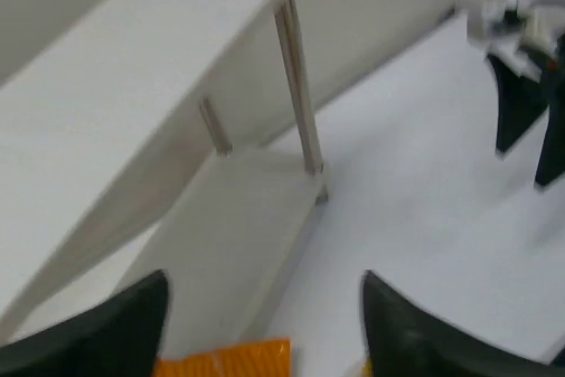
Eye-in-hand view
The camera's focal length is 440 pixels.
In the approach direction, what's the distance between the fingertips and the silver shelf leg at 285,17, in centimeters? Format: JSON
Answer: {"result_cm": 38.0}
